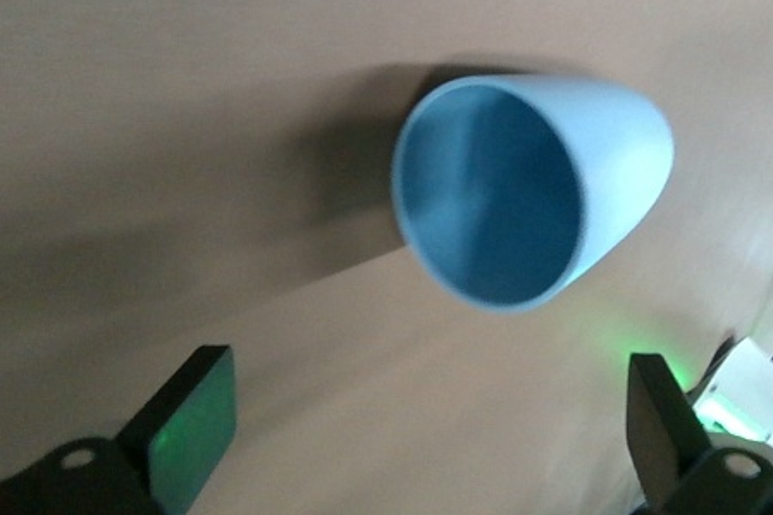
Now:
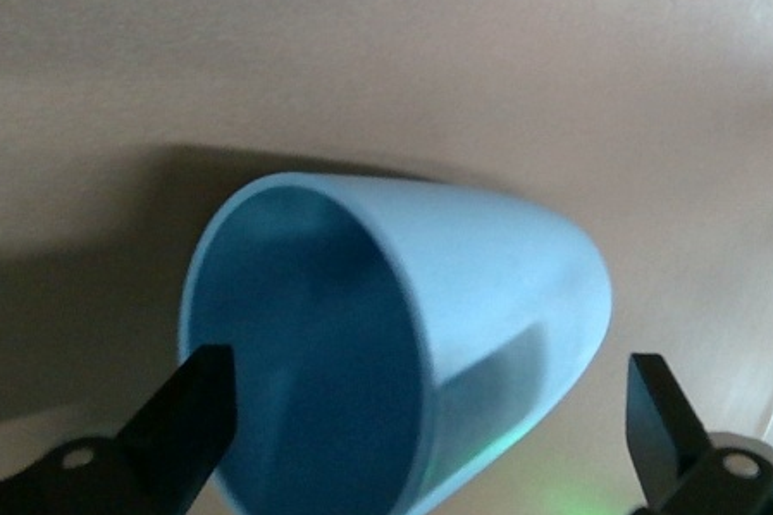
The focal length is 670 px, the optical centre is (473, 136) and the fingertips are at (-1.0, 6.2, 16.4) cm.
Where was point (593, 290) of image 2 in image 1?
[658, 149]
